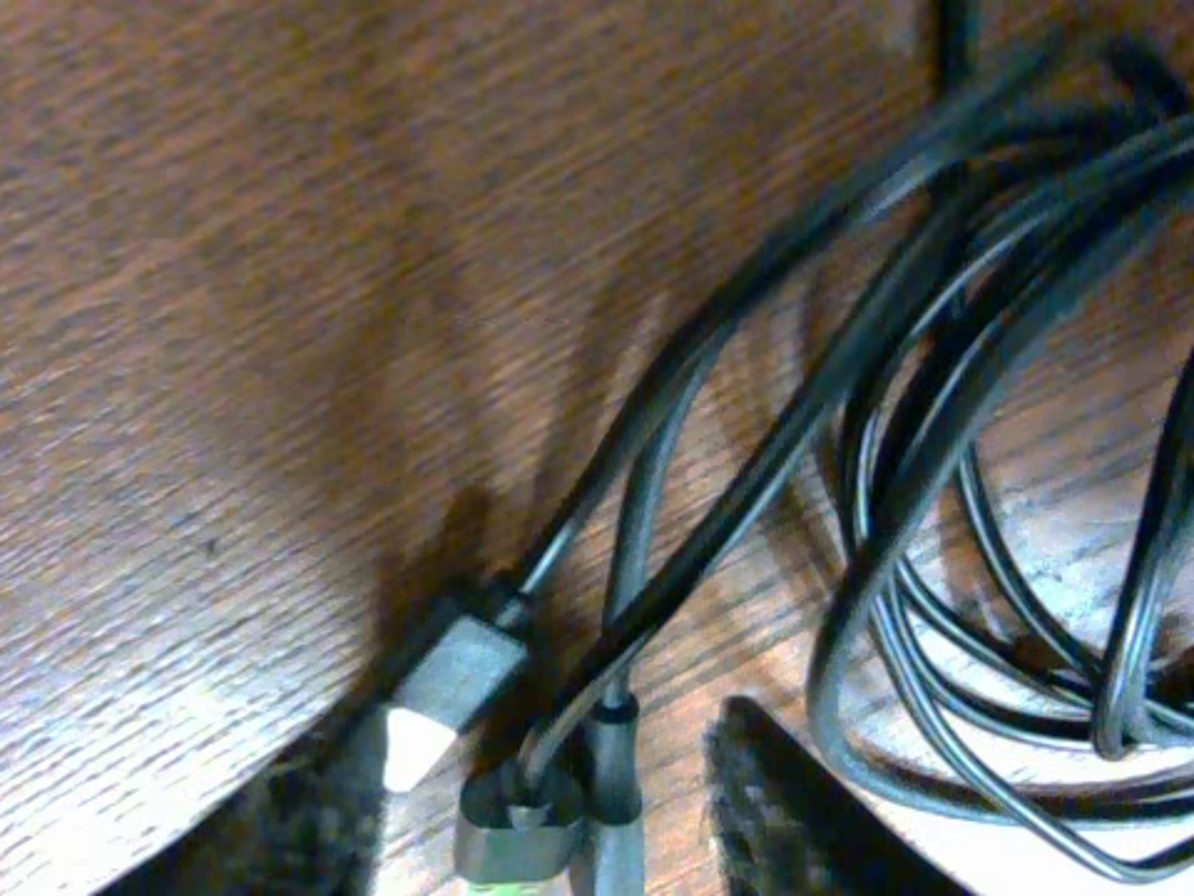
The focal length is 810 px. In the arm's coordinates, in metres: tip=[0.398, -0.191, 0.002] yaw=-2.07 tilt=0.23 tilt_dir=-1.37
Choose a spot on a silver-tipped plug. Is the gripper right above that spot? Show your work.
Silver-tipped plug: pixel (434, 698)
Spot straight below the gripper: (556, 724)
Gap right in the image ≈ -0.014 m
Gap up in the image ≈ 0.003 m
Image right, in the arm's axes = (cos(yaw), sin(yaw)) = (cos(-2.07), sin(-2.07)) = (-0.479, -0.878)
Image up, in the arm's axes = (-sin(yaw), cos(yaw)) = (0.878, -0.479)
Move = gap right × image right + gap up × image up = -0.014 × (-0.479, -0.878) + 0.003 × (0.878, -0.479) = (0.009, 0.011) m
Goal = tip + move = (0.398, -0.191) + (0.009, 0.011) = (0.407, -0.180) m
Length of the move = √(0.009² + 0.011²) = 0.014 m
Lined up (within 0.02 m)? 0.014 < 0.02, so yes
